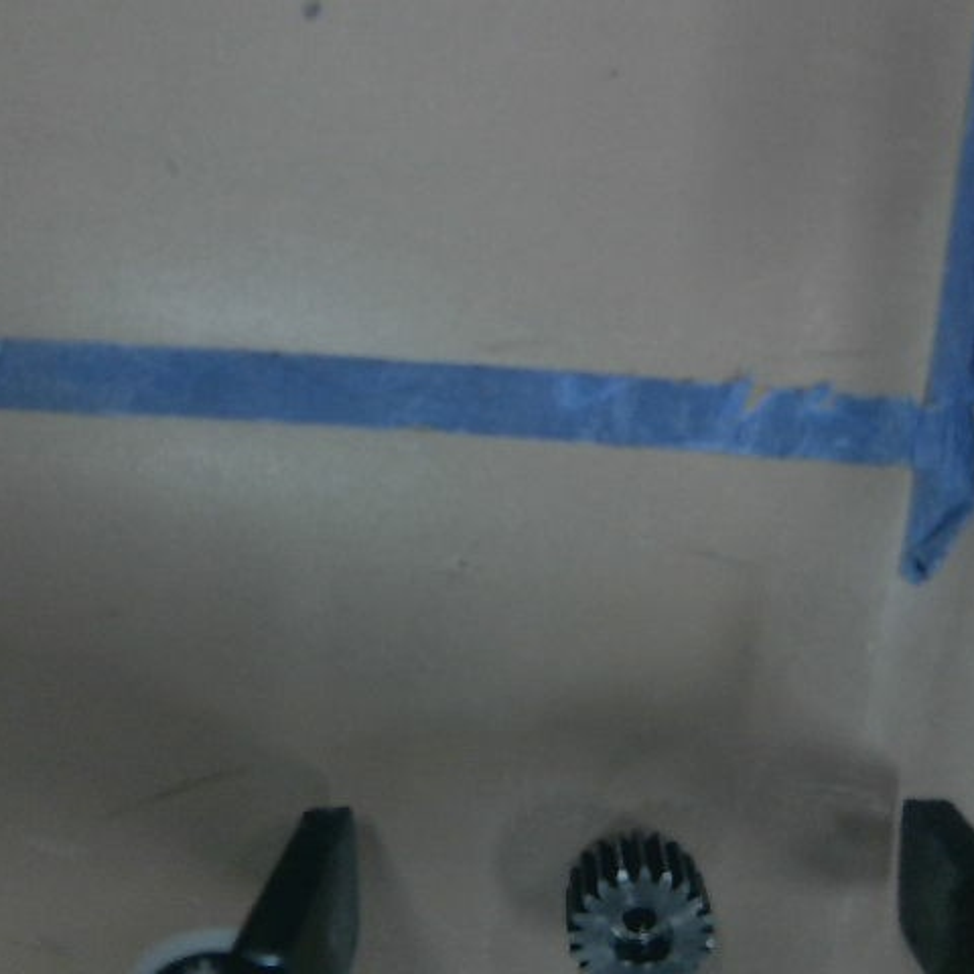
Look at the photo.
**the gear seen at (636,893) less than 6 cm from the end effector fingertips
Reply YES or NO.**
YES

